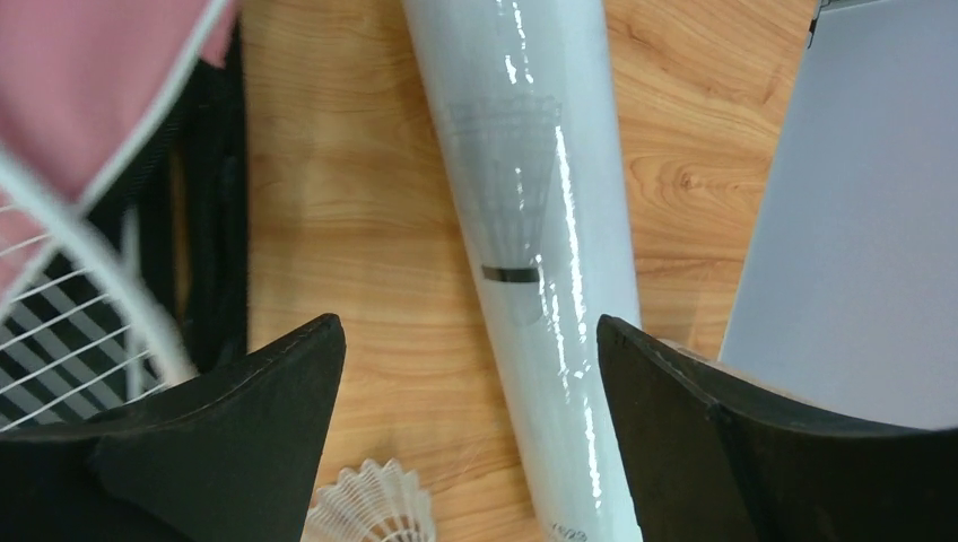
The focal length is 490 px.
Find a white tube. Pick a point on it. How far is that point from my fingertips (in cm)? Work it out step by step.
Where the fingertips would meet: at (454, 327), depth ≈ 14.9 cm
White tube: at (510, 53), depth ≈ 14.7 cm
Ahead = object depth - fingertip depth = 14.7 - 14.9 = -0.2 cm
Right of the fingertips ≈ 1.7 cm
Down from the fingertips ≈ -8.3 cm
Total distance = sqrt(ahead^2 + right^2 + down^2) = sqrt((-0.2)^2 + 1.7^2 + (-8.3)^2) = 8.5 cm
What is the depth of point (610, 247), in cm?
17.9
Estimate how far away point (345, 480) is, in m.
0.21
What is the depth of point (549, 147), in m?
0.16
